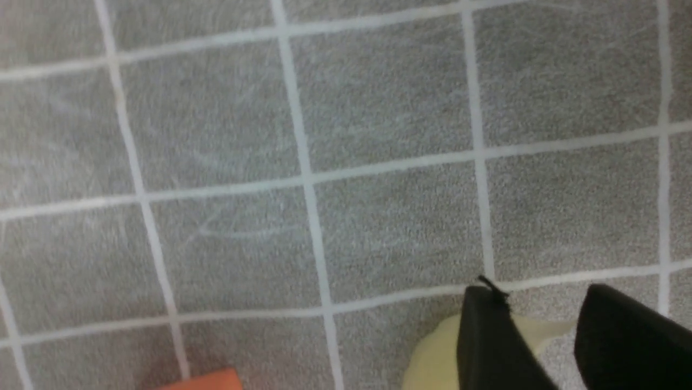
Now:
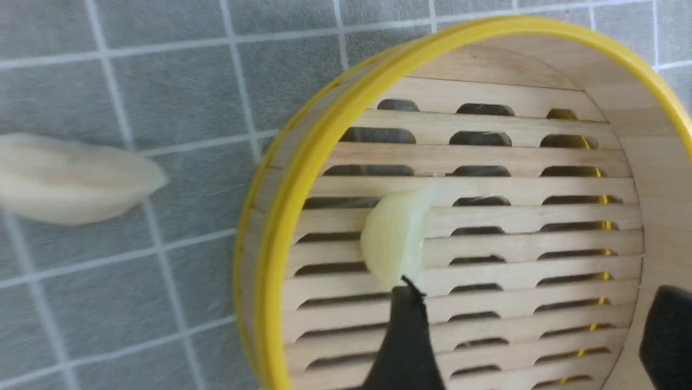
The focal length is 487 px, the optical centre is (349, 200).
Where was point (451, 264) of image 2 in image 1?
out of view
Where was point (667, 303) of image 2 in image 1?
on the gripper
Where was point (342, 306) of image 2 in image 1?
out of view
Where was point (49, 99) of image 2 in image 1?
out of view
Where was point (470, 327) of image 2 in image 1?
out of view
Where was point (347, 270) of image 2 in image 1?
out of view
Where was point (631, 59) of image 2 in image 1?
out of view
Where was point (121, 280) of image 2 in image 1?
out of view
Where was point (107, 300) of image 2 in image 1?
out of view
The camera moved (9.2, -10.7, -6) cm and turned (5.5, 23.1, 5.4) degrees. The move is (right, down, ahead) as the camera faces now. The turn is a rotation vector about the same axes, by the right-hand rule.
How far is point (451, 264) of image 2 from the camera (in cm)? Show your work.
Same point in image 1: out of view, so can't triangulate
Estimated depth ≈ 22.8 cm
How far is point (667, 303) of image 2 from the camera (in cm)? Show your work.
Same point in image 1: it moves with the camera, so can't triangulate
Estimated depth ≈ 10.8 cm
